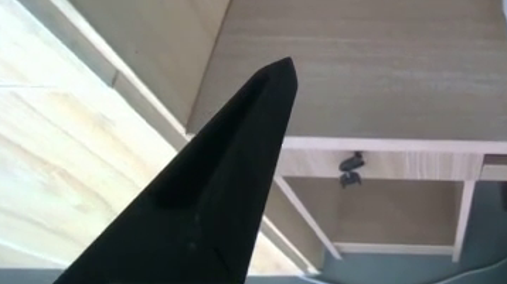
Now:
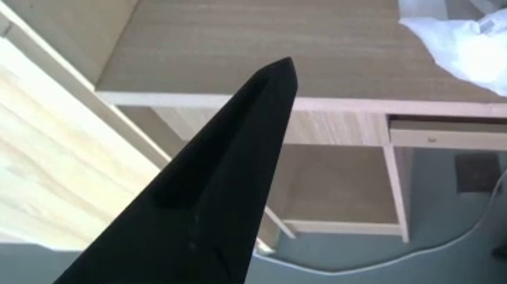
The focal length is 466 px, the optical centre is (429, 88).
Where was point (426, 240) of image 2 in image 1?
[476, 260]
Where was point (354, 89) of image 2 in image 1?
[462, 130]
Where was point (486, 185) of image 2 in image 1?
out of view
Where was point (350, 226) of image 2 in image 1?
[401, 248]
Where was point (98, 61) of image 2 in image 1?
[187, 102]
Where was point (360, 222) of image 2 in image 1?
[412, 244]
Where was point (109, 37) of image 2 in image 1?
[196, 74]
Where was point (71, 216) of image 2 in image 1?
hidden
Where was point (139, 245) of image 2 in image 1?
on the gripper
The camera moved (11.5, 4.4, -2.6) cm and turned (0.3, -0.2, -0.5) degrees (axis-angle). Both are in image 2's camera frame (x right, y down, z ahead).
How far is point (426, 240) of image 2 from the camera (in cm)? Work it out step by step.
Same point in image 1: (476, 260)
Lens distortion: small
Corrected for the turn = (476, 260) rotated by (-0.3, 0.2, 0.5) degrees = (476, 263)
Parallax in x = 476 − 426 = 50 px
Pixels from centre = 476 − 429 = 47 px
Depth = (focal length × move right − pixels from centre × move ahead) / parallax = (466 × 11.5 − 47 × (-2.6)) / 50 = (5359 − (-122.2)) / 50 = 5481.2 / 50 = 109.6 cm
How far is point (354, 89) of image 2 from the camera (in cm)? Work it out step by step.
Same point in image 1: (462, 130)
Lens distortion: small
Corrected for the turn = (462, 130) rotated by (-0.3, 0.2, 0.5) degrees = (463, 133)
Parallax in x = 463 − 354 = 109 px
Pixels from centre = 463 − 429 = 34 px
Depth = (focal length × move right − pixels from centre × move ahead) / parallax = (466 × 11.5 − 34 × (-2.6)) / 109 = (5359 − (-88.4)) / 109 = 5447.4 / 109 = 50.0 cm
